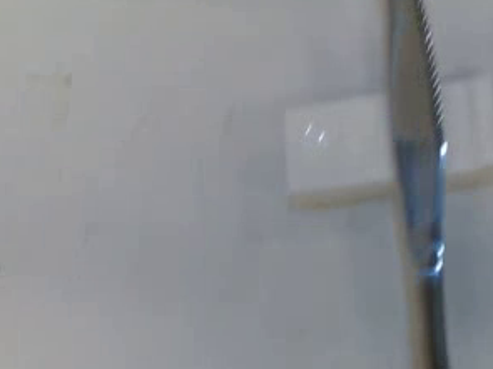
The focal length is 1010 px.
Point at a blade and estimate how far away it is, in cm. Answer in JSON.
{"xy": [420, 144], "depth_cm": 33.3}
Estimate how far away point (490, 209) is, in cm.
34.1
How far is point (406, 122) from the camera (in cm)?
33.5
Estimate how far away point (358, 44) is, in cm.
36.3
